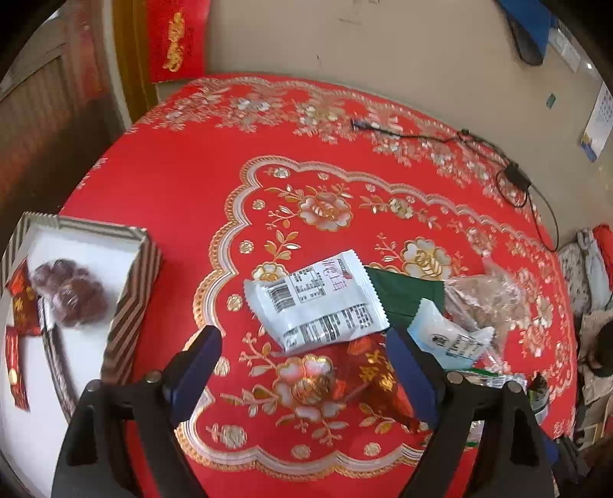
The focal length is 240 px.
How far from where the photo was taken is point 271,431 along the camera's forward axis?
12.0 cm

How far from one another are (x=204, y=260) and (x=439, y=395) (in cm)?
16.8

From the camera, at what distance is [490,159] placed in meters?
0.376

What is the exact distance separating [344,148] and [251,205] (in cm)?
14.8

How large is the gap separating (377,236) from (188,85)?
462 millimetres

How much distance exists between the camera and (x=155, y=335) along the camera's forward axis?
136mm

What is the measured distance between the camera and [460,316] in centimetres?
16.3

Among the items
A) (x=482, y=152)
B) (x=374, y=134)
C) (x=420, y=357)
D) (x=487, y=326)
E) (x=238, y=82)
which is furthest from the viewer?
(x=482, y=152)

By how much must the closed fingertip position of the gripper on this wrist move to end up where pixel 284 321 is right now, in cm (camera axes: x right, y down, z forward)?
(-1.1, -0.1, 0.5)

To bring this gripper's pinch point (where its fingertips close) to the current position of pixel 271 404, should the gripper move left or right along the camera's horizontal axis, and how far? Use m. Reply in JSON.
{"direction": "left", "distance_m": 0.020}

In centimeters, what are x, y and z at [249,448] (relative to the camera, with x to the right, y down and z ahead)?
(-3.4, 11.7, 11.2)

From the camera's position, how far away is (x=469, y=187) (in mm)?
284

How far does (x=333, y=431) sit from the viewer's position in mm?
125

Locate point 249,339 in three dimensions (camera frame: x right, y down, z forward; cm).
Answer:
(-3.5, 4.9, 14.7)

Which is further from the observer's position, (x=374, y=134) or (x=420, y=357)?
(x=374, y=134)

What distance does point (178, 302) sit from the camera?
150 millimetres

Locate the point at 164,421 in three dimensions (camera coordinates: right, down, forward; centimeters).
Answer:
(-4.0, 4.6, 4.8)

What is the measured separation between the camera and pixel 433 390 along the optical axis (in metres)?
0.062

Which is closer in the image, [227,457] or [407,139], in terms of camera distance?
[227,457]

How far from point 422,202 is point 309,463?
272 mm

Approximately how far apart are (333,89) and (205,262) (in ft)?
1.384

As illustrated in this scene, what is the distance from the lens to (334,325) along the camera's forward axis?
138 mm

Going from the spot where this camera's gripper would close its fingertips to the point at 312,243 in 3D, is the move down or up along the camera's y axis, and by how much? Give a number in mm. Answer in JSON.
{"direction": "up", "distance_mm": 52}

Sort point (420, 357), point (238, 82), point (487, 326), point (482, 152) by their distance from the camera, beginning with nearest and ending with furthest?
point (420, 357)
point (487, 326)
point (238, 82)
point (482, 152)

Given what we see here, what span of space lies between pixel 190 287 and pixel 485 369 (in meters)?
0.244

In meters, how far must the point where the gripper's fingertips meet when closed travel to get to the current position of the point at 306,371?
0.037
